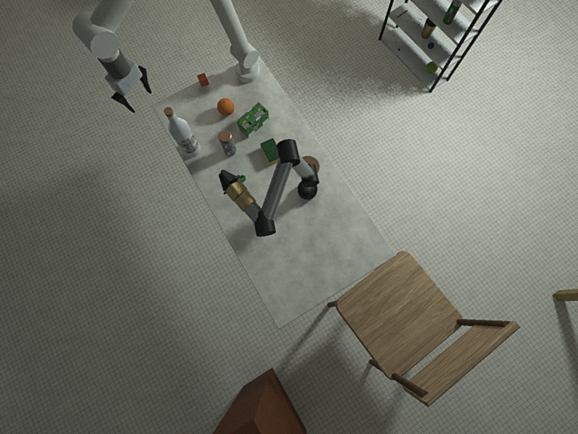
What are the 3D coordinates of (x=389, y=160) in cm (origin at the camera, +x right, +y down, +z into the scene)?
(65.4, -36.3, 226.3)

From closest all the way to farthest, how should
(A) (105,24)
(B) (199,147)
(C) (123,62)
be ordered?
(A) (105,24) < (C) (123,62) < (B) (199,147)

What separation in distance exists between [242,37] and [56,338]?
1909 mm

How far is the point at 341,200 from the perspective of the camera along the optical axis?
1443 mm

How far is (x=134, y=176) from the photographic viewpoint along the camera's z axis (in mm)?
2250

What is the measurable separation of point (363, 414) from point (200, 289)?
3.716 ft

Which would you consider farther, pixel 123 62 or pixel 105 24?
pixel 123 62

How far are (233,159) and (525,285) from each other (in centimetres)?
183.5

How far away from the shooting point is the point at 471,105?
2365 mm

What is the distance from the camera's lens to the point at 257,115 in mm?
1466

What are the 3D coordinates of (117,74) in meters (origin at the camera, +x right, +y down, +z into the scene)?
(-0.536, -0.446, 1.091)

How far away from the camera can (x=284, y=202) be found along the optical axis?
1443 mm

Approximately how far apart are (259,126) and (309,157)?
0.851 ft

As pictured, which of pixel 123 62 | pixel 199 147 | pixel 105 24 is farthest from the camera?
pixel 199 147

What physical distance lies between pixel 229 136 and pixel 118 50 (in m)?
0.467

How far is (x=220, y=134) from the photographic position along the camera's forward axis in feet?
4.524

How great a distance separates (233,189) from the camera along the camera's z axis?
107.5cm

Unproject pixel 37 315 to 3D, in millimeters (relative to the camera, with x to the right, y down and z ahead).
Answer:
(-1464, 569, 2029)

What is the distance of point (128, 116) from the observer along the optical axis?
2.366 m

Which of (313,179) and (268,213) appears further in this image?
(313,179)

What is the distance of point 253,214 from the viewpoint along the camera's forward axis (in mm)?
1075

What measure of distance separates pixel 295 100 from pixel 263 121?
970mm
